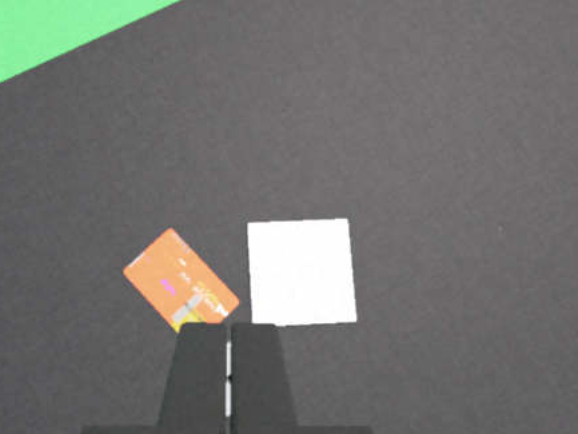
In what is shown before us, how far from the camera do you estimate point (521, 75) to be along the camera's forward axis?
18.91 inches

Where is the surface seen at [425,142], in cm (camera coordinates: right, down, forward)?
(12.1, -6.7, 45.4)

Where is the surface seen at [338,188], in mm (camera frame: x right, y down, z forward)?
(42, -25, 435)

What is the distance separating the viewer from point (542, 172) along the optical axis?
46.6 centimetres

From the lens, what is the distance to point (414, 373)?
1.370ft

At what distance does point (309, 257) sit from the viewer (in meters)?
0.417

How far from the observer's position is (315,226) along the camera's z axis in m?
0.422

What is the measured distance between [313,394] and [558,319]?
22.2 cm

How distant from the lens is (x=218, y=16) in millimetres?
446

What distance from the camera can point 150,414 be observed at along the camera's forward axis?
38.0 cm

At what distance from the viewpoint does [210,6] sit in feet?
1.465
